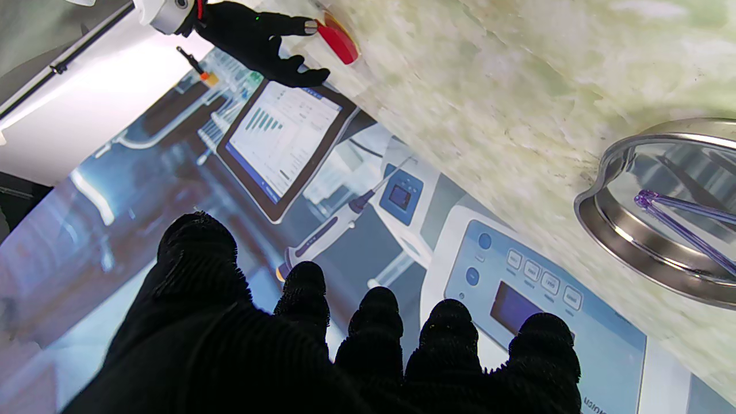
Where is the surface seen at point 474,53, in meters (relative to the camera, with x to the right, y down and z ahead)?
(0.089, -0.123, 0.254)

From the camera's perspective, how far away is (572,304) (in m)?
0.543

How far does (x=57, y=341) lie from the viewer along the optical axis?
0.840 metres

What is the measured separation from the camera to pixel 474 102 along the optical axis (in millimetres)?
316

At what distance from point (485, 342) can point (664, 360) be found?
26.7 cm

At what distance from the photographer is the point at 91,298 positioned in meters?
0.872

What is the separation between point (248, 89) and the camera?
101.6 centimetres

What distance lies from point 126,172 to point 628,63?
1.264m

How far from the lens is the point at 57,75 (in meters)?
1.199

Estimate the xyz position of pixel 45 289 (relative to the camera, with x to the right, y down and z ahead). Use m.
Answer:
(-0.953, 0.250, 0.924)

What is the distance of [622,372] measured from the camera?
488mm

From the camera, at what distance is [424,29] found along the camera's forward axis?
0.282 meters

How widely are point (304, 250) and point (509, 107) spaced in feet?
1.884

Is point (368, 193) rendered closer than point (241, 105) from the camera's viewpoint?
Yes

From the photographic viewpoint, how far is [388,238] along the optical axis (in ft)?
2.278

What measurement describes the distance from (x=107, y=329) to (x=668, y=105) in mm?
1130

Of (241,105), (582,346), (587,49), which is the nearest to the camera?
(587,49)

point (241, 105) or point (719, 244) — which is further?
point (241, 105)

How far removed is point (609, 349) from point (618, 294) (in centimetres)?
14.4

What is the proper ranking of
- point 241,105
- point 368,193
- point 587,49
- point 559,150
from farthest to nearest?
point 241,105 > point 368,193 > point 559,150 > point 587,49

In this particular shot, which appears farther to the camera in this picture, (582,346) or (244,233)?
(244,233)

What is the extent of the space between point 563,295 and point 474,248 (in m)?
0.169

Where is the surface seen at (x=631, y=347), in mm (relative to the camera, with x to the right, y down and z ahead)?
(430, 228, 501)
